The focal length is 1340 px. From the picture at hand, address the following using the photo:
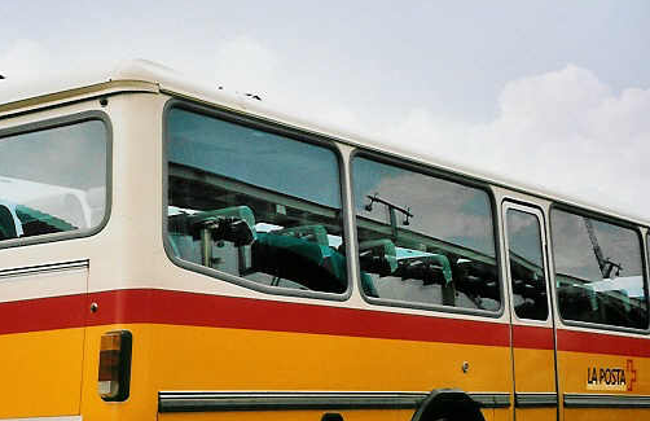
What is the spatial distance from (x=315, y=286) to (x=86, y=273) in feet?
5.20

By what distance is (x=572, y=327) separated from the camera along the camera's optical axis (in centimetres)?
1063

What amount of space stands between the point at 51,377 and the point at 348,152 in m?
2.58

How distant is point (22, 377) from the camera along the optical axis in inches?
275

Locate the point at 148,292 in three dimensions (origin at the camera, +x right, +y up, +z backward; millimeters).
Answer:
(-894, -412, -6737)

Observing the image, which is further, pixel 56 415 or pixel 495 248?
pixel 495 248

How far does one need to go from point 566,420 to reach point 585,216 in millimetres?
1834

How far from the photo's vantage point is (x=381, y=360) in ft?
27.4

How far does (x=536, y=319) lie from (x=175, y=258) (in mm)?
4038

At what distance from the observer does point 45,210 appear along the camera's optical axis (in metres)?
7.27

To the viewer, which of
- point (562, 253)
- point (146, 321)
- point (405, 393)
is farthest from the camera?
point (562, 253)

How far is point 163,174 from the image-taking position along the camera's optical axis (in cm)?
701

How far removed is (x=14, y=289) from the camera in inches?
282

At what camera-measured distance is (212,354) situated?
7.05 meters

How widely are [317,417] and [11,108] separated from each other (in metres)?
2.49

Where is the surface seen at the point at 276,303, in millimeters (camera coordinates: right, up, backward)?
(-275, -527, -7546)

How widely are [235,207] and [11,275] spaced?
1277 mm

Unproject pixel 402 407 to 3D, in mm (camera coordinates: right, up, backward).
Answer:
(493, -1258, -8515)

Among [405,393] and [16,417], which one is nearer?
[16,417]

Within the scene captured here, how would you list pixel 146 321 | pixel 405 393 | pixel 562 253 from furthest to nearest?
pixel 562 253 → pixel 405 393 → pixel 146 321

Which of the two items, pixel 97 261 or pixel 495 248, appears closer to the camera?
pixel 97 261

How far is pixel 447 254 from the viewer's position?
932 cm

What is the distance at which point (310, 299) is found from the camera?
7835 mm
